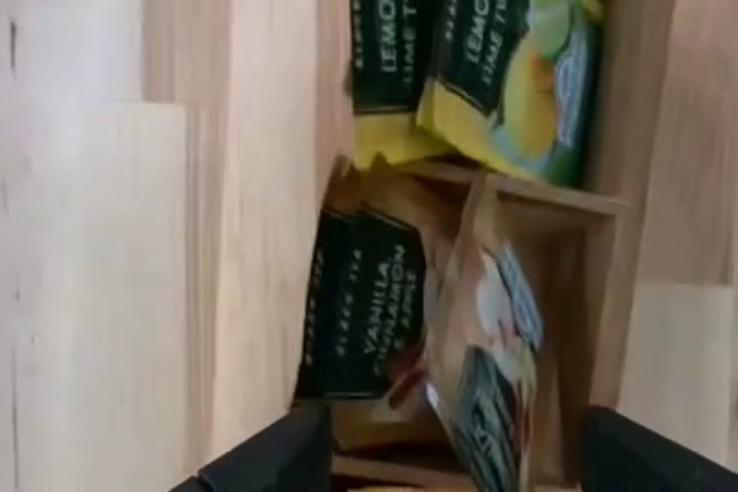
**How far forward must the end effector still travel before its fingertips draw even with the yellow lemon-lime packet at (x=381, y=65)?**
Still 0.050m.

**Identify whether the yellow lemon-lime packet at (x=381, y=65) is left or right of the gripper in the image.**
That's left.

